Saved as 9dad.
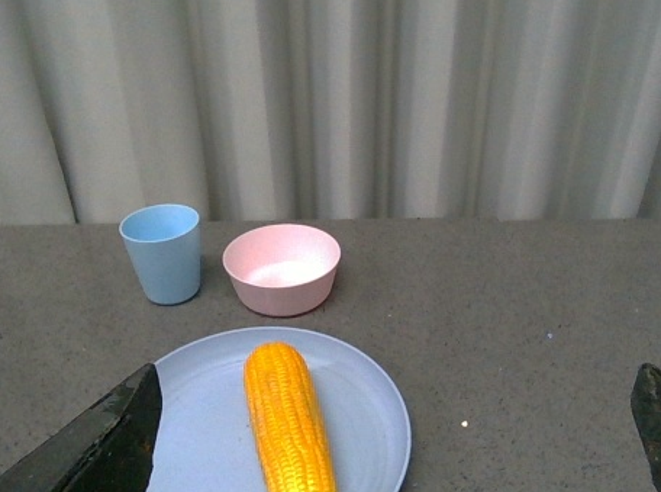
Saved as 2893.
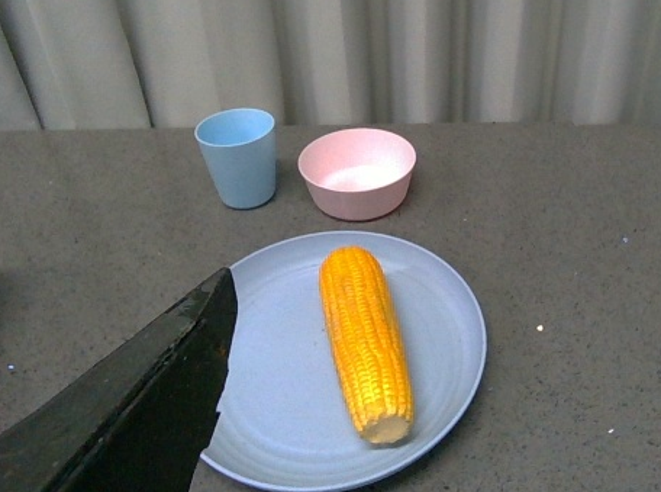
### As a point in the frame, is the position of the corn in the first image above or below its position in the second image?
below

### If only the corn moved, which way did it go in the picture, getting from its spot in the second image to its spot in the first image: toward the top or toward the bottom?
toward the bottom

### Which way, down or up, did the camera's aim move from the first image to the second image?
down

